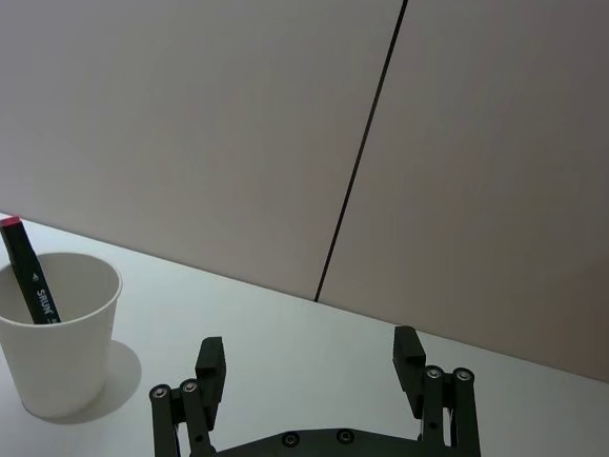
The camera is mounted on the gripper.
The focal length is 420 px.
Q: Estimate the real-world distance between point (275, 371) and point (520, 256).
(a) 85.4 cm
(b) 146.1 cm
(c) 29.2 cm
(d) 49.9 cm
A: c
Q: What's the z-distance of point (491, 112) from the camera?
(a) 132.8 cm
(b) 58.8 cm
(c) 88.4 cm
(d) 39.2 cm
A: d
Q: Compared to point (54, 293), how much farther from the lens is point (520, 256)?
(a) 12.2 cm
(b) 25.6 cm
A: a
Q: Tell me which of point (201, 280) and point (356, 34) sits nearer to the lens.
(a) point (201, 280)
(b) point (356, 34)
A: b
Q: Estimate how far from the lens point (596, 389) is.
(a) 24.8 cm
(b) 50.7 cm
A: b
